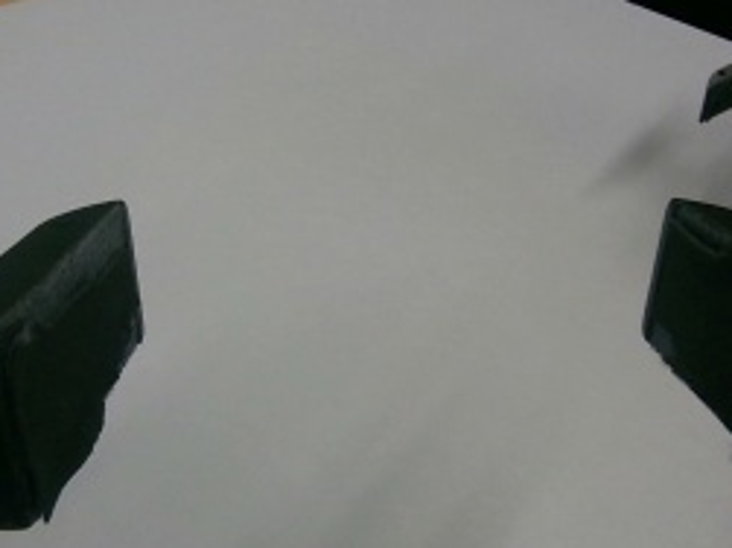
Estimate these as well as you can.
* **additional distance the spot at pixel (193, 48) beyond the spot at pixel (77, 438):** 0.311 meters.
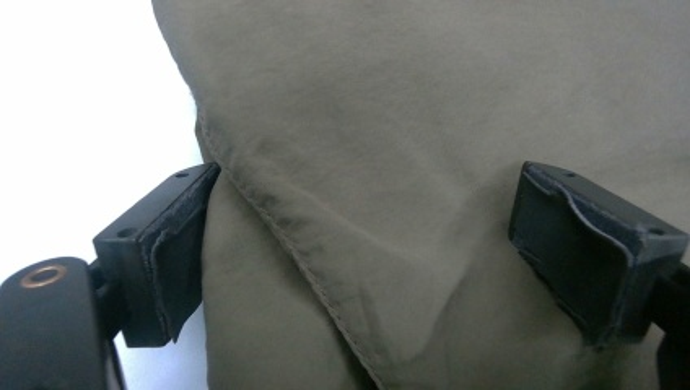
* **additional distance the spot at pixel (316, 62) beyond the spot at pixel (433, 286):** 0.022 meters.
